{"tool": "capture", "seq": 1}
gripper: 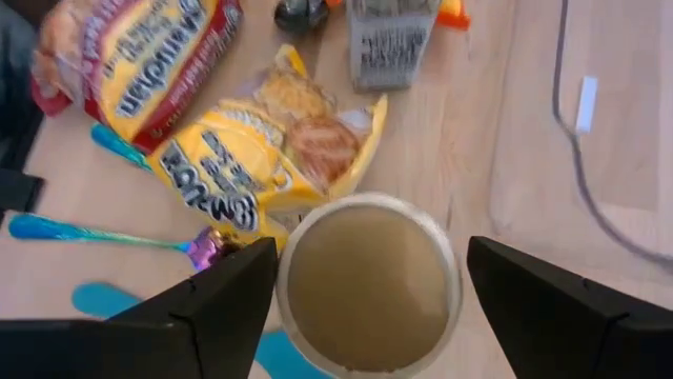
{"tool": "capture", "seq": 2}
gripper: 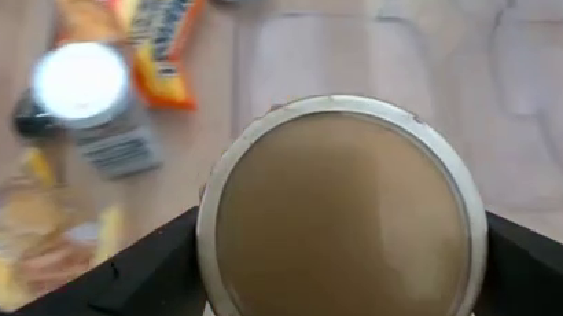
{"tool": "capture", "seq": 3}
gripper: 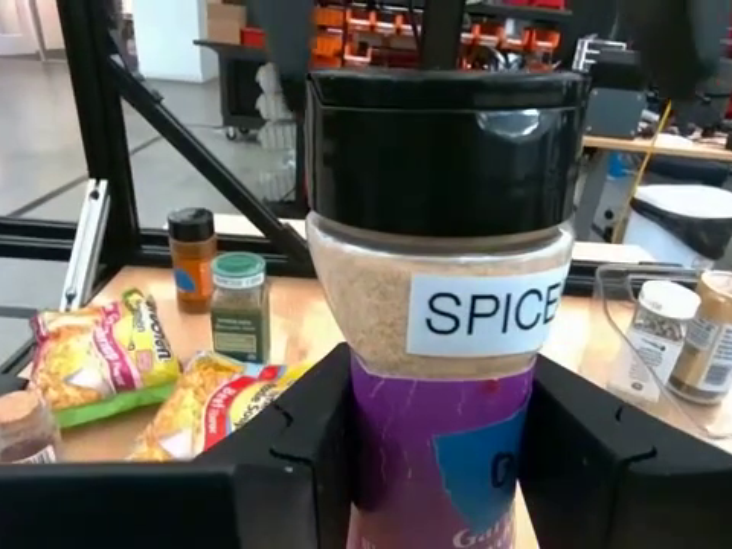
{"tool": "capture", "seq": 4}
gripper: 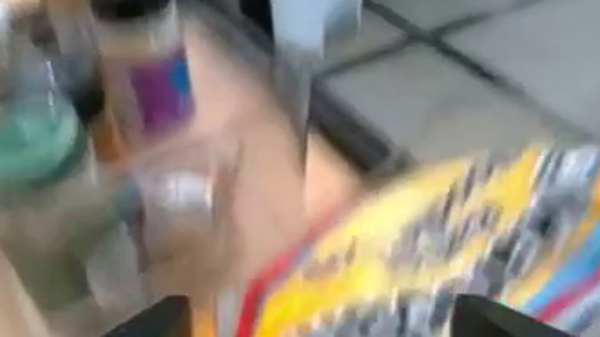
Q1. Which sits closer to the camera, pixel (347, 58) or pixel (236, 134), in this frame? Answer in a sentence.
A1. In the depth comparison of pixel (347, 58) and pixel (236, 134), the closer one is pixel (236, 134).

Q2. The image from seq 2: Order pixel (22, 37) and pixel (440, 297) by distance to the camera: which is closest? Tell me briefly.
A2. Depth-wise, of pixel (22, 37) and pixel (440, 297), the nearer is pixel (440, 297).

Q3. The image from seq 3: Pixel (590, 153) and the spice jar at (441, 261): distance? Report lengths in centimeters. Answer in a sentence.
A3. The vector from pixel (590, 153) to the spice jar at (441, 261) has a length of 269.2 cm.

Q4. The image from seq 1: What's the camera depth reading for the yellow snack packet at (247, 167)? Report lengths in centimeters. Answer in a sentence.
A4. Along the camera's viewing axis, the yellow snack packet at (247, 167) is 18.0 cm out.

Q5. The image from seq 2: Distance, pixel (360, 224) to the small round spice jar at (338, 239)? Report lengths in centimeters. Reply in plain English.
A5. Straight-line distance, pixel (360, 224) to the small round spice jar at (338, 239): 0.5 cm.

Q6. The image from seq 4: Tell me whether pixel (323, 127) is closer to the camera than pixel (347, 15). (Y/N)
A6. Y

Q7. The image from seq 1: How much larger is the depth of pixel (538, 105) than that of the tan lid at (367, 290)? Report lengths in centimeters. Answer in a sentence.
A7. The depth of pixel (538, 105) minus the depth of the tan lid at (367, 290) comes out to 12.9 cm.

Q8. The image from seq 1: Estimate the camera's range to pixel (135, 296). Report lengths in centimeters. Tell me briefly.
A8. Looking through the camera, pixel (135, 296) is about 21.5 cm away.

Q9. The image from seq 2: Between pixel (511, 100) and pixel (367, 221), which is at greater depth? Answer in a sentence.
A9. Of pixel (511, 100) and pixel (367, 221), the one with the larger depth is pixel (511, 100).

